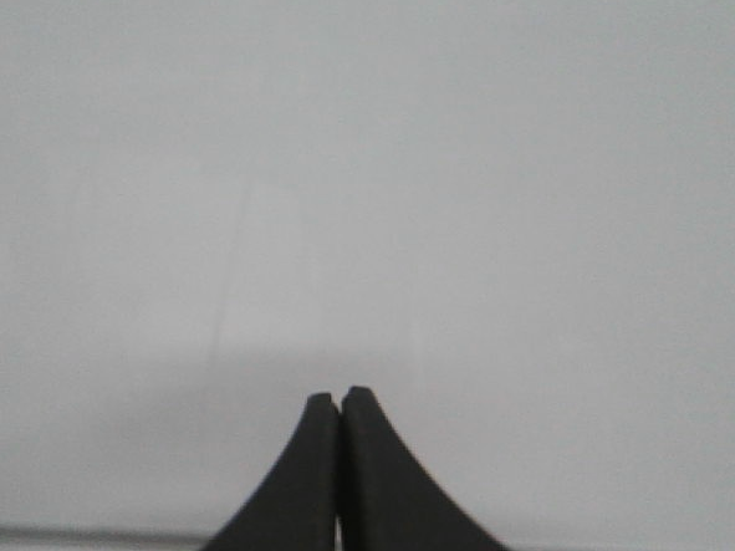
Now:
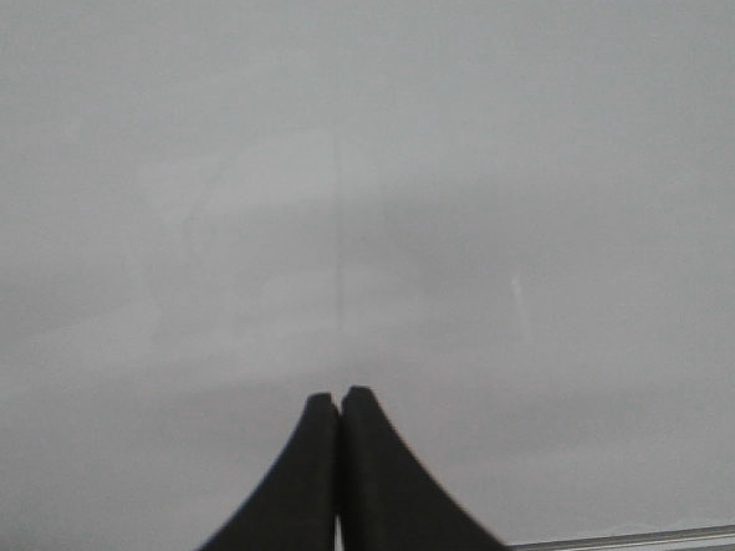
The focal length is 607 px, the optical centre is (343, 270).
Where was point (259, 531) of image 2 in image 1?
on the gripper
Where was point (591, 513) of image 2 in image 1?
hidden
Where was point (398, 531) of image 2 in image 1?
on the gripper
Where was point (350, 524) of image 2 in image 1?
on the gripper
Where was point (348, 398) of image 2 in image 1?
on the gripper
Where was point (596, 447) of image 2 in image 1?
[485, 442]
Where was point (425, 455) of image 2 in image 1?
[288, 407]
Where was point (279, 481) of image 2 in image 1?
on the gripper
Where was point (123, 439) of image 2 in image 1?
out of view
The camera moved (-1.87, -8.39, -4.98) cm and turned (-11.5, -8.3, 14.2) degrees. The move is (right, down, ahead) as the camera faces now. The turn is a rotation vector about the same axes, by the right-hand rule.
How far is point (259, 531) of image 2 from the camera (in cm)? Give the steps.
Same point in image 1: it moves with the camera, so can't triangulate
Depth ≈ 7.0 cm
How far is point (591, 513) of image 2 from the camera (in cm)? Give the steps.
Same point in image 1: hidden, so can't triangulate
Depth ≈ 29.6 cm
